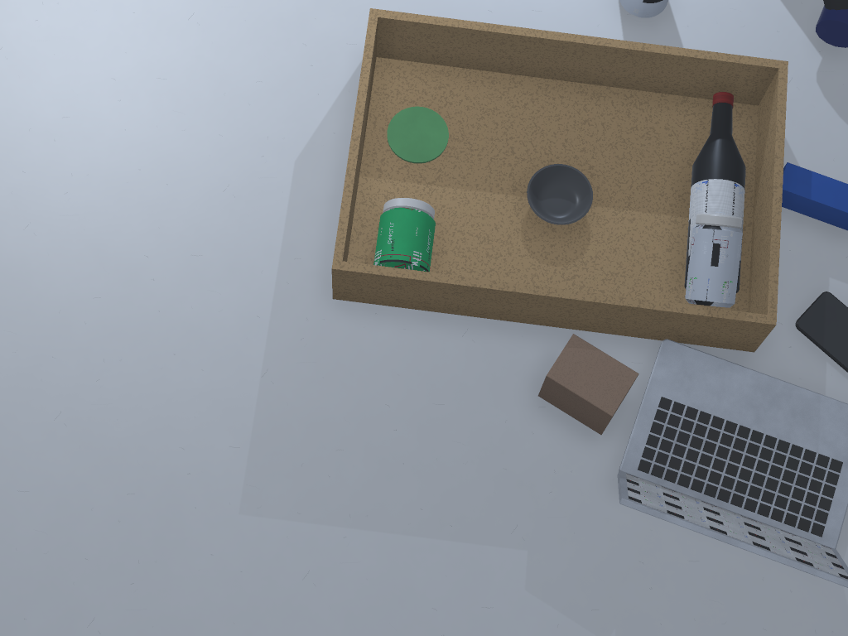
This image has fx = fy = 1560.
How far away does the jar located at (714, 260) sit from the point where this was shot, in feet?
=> About 6.8 ft.
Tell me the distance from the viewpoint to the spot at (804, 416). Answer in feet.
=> Looks like 7.1 ft.
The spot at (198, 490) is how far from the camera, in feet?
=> 6.9 ft, roughly.
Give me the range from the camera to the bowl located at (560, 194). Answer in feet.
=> About 7.4 ft.
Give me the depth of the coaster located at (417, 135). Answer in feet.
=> 7.5 ft, roughly.
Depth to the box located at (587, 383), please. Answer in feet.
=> Depth: 6.8 ft.
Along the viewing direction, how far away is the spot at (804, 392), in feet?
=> 7.1 ft or so.
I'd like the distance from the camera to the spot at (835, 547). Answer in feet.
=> Approximately 6.9 ft.
